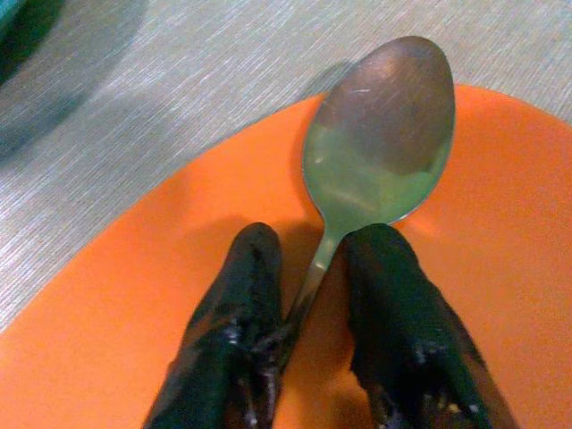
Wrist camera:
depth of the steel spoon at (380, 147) about 10.7cm
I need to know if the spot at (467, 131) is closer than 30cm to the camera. yes
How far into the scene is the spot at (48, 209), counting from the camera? about 11.4cm
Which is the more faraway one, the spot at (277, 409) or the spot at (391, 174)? the spot at (391, 174)
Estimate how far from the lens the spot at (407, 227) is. about 10.4cm
